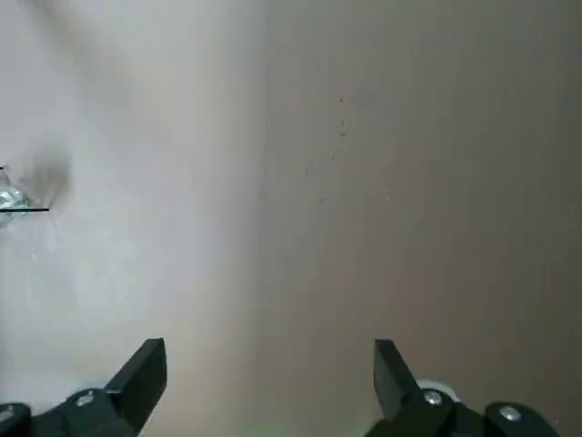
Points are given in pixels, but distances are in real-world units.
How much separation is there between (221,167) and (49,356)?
19.77 inches

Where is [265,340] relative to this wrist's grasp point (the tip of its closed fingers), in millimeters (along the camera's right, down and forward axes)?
(-40, 167, 491)

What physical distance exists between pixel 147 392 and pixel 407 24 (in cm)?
62.4

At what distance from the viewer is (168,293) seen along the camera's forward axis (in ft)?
2.120

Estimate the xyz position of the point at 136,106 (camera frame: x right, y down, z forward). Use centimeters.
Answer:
(-26.8, -19.7, 60.5)

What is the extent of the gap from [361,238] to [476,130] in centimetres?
25.9

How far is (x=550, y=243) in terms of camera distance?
23.29 inches

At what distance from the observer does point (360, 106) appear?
0.583 meters

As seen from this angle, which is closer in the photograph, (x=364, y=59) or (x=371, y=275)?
(x=364, y=59)

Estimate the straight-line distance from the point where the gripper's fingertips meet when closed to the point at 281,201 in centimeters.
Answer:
46.5

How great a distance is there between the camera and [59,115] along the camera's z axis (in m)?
0.616

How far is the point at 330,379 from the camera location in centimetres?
64.8

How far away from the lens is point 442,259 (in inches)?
23.90

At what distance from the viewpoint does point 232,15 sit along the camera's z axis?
0.576 meters

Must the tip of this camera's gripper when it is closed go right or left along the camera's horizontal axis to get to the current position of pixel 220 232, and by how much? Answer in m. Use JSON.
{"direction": "left", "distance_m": 0.119}

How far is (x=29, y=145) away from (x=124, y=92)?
20.2cm

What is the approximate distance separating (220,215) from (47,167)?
32.6 cm

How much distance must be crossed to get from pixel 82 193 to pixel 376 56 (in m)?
0.563

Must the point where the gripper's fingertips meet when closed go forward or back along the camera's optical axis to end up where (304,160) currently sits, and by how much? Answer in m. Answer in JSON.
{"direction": "forward", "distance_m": 0.445}

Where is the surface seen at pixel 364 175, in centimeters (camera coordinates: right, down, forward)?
(12.2, -7.6, 59.7)

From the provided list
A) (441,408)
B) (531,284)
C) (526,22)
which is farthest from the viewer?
(531,284)

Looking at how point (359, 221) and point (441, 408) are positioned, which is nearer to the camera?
point (441, 408)

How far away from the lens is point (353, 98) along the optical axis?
58.2 centimetres

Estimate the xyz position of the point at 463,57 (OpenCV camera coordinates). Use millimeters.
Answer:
(276, -261, 563)

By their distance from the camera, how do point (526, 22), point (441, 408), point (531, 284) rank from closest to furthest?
point (441, 408) → point (526, 22) → point (531, 284)

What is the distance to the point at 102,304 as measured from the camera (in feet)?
2.155

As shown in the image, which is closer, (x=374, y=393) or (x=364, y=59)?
(x=364, y=59)
